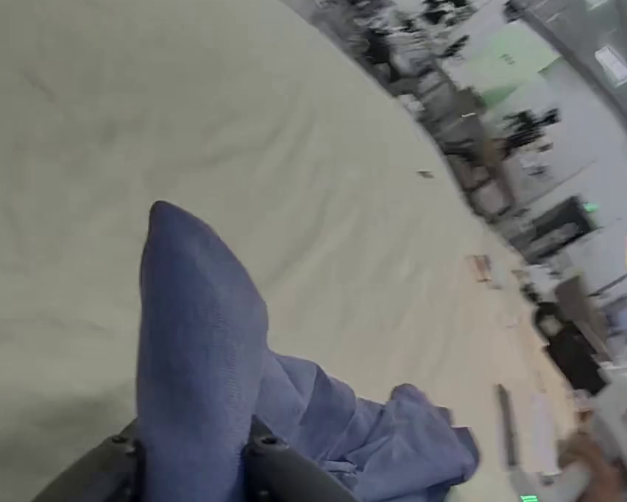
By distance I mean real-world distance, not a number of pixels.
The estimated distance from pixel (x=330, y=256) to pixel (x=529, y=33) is 6371 millimetres.
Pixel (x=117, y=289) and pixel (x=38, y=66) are 200 millimetres apart.
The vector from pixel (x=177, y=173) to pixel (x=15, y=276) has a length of 177 millimetres.
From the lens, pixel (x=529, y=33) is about 5072 millimetres away.
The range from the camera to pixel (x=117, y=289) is 241 millimetres.
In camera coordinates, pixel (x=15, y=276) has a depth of 189 millimetres.
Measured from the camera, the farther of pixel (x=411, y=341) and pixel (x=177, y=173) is pixel (x=411, y=341).
